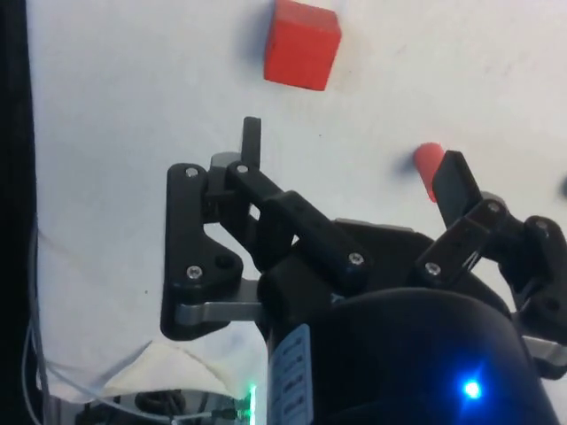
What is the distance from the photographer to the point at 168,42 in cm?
45.9

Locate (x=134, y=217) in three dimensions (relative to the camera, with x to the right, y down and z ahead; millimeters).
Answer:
(-161, -5, 574)

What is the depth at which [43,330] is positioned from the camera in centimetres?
68.0

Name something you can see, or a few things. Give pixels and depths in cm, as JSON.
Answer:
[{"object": "red cube", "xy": [303, 43], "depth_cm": 41.0}]

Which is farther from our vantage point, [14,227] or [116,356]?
[116,356]

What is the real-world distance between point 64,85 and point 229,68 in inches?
5.79

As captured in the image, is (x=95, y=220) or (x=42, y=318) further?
(x=42, y=318)

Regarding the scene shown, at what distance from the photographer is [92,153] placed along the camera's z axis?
20.66 inches

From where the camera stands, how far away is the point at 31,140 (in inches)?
20.21

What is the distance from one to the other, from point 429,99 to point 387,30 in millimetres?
78

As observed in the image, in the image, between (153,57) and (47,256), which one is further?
(47,256)

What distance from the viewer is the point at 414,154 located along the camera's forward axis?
53.4 centimetres

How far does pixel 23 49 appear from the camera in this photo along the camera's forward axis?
0.458 meters

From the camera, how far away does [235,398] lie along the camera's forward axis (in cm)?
76.3

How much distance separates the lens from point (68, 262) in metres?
0.611

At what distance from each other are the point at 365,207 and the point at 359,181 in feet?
0.112

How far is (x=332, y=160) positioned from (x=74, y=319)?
0.380m

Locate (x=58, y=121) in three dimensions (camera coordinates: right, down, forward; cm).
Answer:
(-21.0, -9.3, 50.3)
